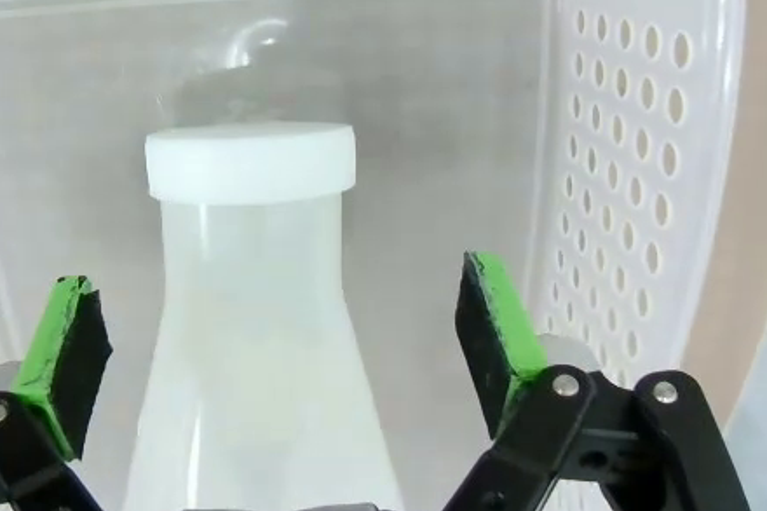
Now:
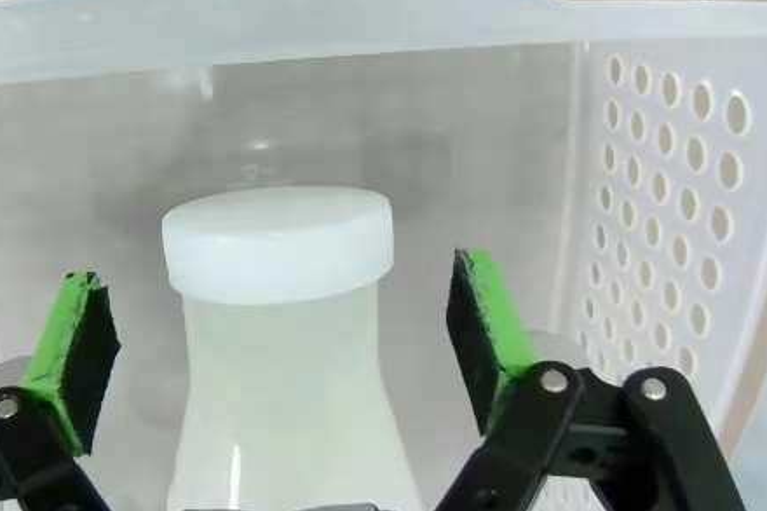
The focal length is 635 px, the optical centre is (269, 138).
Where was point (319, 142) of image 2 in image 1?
[300, 81]
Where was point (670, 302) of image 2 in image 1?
[628, 243]
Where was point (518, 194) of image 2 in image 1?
[491, 142]
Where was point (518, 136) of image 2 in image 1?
[490, 86]
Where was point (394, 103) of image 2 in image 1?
[371, 48]
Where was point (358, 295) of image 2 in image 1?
[316, 208]
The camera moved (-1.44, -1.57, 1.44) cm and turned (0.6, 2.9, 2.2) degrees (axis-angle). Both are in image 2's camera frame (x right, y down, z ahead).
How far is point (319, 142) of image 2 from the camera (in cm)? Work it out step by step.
Match in image 1: (300, 81)
Lens distortion: small
Without the rotation = (300, 81) rotated by (-0.6, -2.9, -2.2) degrees = (266, 87)
Shift in y = 87 - 142 = -55 px
Pixels from centre = 87 - 138 = -51 px
Depth = (focal length * move down - pixels from centre * move ahead) / shift = (635 * (-1.57) - (-51) * 1.44) / (-55) = (-996.95 - (-73.44)) / (-55) = -923.51 / (-55) = 16.8 cm
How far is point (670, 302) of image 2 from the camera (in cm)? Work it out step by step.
Match in image 1: (628, 243)
Lens distortion: too large to triangulate
Depth by eye: about 13.1 cm
